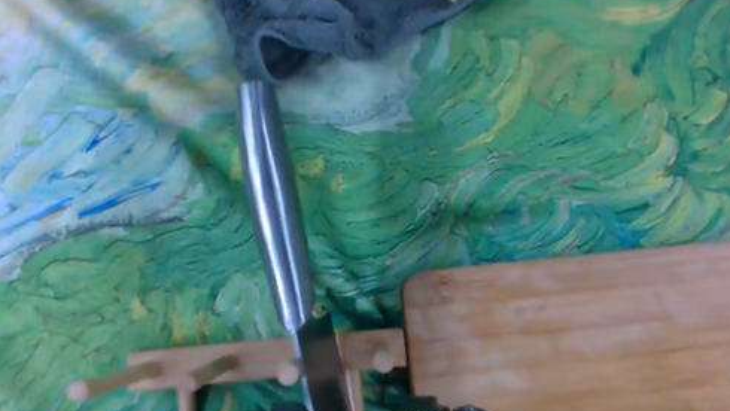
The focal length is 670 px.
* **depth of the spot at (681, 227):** 40.2 cm
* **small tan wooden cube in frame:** N
